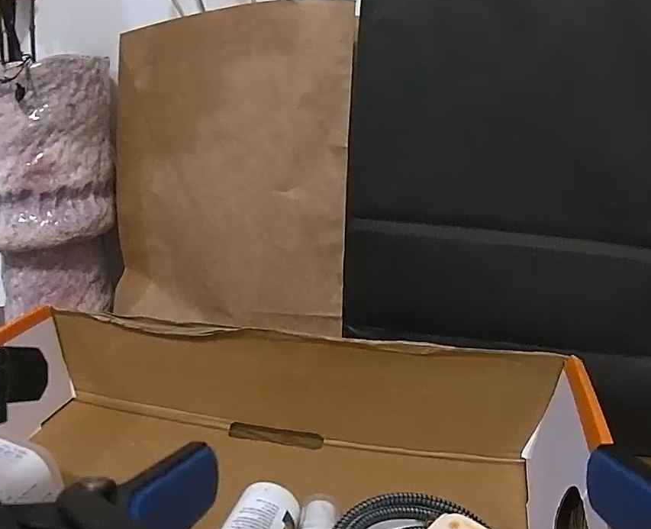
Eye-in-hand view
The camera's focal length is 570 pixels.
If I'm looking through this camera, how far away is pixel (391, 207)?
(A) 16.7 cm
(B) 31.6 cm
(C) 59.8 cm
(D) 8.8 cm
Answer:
B
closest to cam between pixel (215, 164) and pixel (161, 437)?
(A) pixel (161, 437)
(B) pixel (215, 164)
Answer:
A
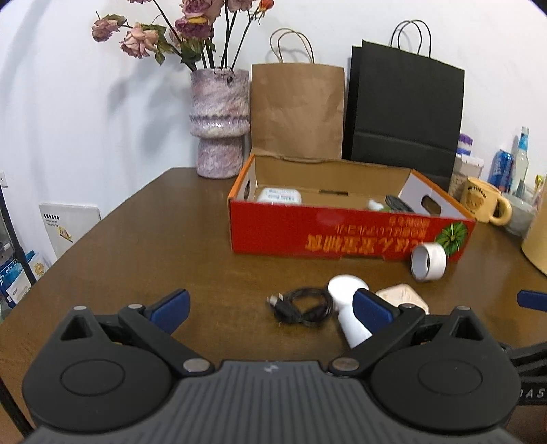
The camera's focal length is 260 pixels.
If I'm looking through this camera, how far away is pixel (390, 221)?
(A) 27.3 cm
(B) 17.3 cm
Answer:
A
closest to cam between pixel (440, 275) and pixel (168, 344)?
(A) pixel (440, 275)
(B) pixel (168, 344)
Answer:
B
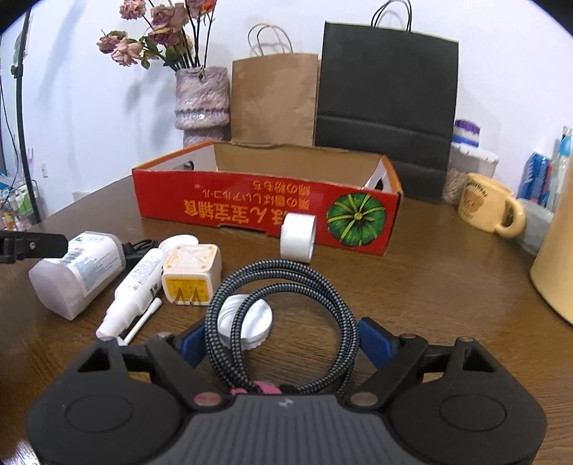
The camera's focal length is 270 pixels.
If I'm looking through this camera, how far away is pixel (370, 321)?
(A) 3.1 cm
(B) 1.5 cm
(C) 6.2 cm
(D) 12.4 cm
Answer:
D
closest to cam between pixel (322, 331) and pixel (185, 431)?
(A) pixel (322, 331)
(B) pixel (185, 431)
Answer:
B
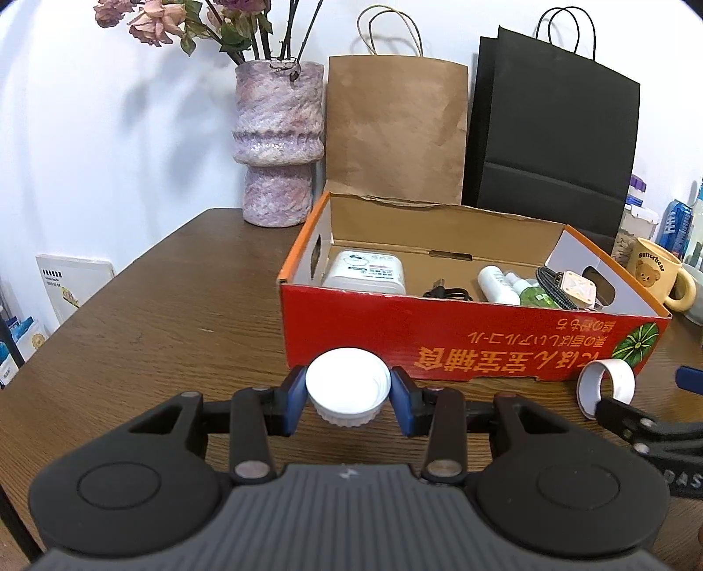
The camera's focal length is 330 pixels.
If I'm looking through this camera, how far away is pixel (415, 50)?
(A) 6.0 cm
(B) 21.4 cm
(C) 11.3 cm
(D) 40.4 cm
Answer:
D
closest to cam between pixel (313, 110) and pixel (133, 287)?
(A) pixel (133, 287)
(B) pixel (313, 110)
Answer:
A
